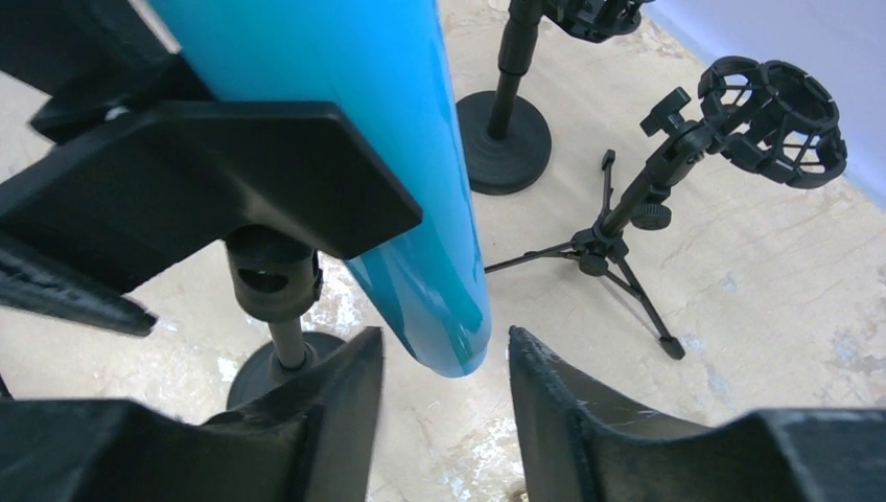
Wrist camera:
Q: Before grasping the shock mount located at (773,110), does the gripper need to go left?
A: no
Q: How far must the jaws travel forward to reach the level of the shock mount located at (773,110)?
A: 145 mm
